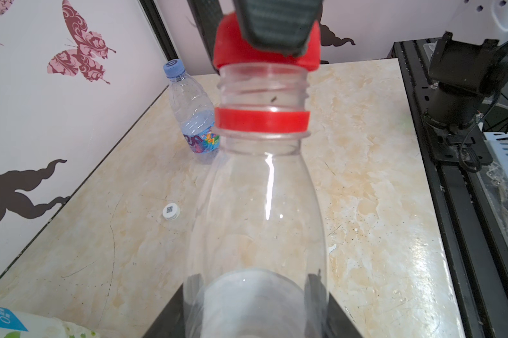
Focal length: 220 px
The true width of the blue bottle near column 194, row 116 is 6.9 cm.
